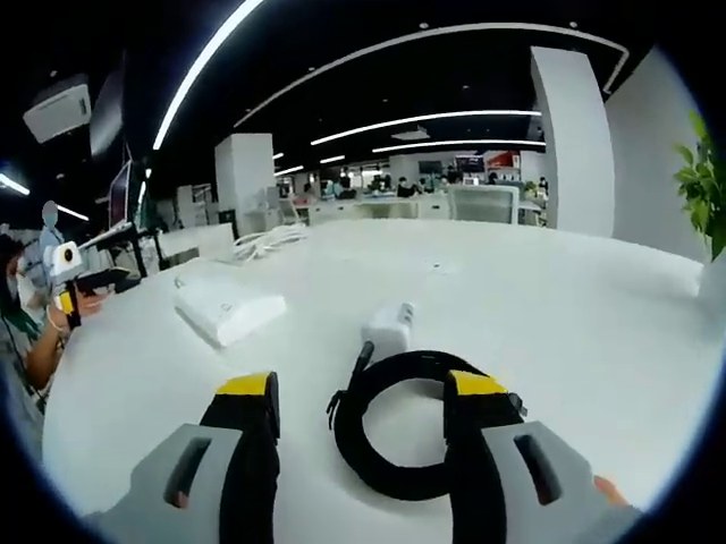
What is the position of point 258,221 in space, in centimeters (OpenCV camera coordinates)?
(-198.3, -96.2, 427.0)

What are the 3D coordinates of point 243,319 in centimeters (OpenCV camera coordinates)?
(-12.0, 4.9, 22.1)

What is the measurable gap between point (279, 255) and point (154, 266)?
1.765 m

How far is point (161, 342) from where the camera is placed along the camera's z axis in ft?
0.695

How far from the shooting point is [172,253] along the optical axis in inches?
66.91

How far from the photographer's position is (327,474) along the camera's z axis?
9.4 centimetres

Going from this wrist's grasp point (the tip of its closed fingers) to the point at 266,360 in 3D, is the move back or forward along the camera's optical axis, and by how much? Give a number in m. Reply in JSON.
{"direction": "forward", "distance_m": 0.070}

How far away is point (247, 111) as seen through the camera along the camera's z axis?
10.687 ft

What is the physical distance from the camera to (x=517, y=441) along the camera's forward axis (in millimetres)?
48

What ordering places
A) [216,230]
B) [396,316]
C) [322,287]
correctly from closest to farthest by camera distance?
[396,316], [322,287], [216,230]

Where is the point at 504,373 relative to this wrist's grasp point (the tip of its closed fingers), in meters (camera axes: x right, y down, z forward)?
(0.103, 0.026, 0.026)

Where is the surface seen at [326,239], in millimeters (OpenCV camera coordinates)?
(-103, -94, 703)

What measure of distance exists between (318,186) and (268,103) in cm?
210.5

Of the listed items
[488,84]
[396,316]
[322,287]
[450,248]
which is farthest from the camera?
[488,84]

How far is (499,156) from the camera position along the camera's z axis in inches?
169.01

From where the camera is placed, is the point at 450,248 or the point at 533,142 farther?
the point at 533,142

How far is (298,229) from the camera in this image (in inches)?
28.21

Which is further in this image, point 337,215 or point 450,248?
point 337,215

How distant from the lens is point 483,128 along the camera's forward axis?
4.078m

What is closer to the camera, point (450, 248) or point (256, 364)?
point (256, 364)

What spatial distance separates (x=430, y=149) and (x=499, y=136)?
167.0 cm

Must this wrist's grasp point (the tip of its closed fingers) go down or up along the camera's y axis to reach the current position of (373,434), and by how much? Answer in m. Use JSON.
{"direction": "down", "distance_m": 0.042}

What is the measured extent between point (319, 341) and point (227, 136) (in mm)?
5532

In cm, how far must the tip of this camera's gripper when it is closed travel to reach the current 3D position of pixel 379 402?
3.4

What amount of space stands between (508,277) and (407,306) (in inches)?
9.38

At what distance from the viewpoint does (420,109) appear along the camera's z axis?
3779 millimetres

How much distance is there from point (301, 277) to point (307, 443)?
1.025 ft
